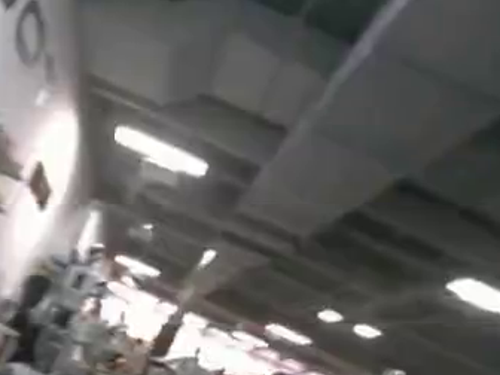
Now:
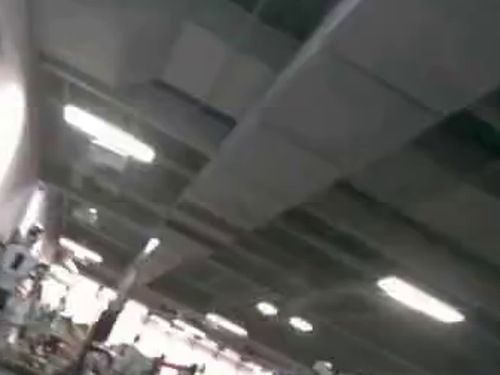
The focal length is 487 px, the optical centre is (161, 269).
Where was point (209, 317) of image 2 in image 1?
[269, 328]
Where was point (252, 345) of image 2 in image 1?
[317, 355]
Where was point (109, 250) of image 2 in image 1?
[165, 265]
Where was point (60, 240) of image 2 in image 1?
[116, 257]
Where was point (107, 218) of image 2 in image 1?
[162, 233]
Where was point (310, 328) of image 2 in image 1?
[376, 335]
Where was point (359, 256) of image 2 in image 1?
[425, 258]
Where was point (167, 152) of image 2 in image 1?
[218, 165]
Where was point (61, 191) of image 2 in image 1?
[116, 209]
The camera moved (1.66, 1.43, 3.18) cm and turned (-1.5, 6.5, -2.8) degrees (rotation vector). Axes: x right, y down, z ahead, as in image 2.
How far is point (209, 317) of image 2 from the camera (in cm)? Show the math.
Same point in image 1: (269, 328)
Lens distortion: small
Without the rotation = (269, 328) rotated by (1.5, -6.5, 2.8) degrees = (209, 318)
Shift in y = 318 - 317 = 1 px, too small to triangulate
Depth by eye ≈ 879.1 cm
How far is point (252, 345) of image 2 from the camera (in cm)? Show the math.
Same point in image 1: (317, 355)
Lens distortion: small
Without the rotation = (317, 355) rotated by (1.5, -6.5, 2.8) degrees = (254, 346)
Shift in x = 254 - 252 = 2 px, too small to triangulate
Depth by eye ≈ 876.3 cm
